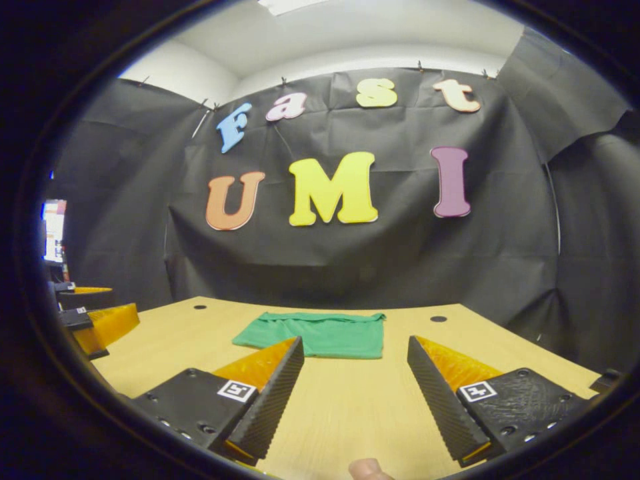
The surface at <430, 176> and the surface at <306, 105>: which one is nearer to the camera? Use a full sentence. Looking at the surface at <430, 176> and the surface at <306, 105>, the camera sits closer to the surface at <430, 176>.
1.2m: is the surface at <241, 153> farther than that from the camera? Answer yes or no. no
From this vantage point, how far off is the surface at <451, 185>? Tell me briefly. Measured from the camera, the surface at <451, 185> is 0.640m away.
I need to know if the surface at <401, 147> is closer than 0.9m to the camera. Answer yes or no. yes
